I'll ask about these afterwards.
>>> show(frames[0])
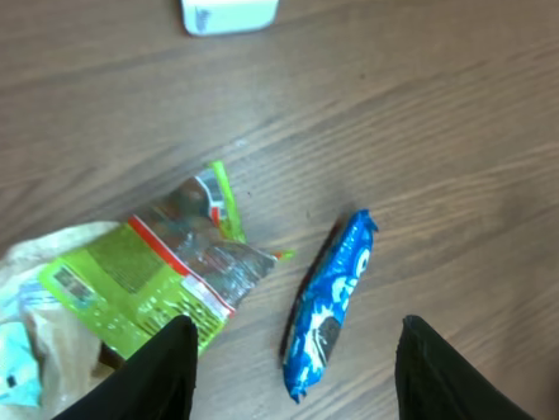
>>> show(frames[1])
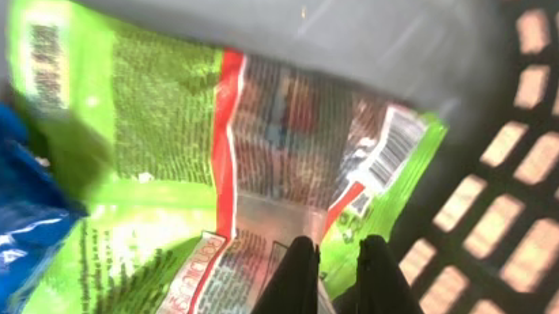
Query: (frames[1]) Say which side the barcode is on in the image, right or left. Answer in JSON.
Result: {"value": "right"}
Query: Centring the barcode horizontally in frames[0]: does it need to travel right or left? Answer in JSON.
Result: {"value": "right"}
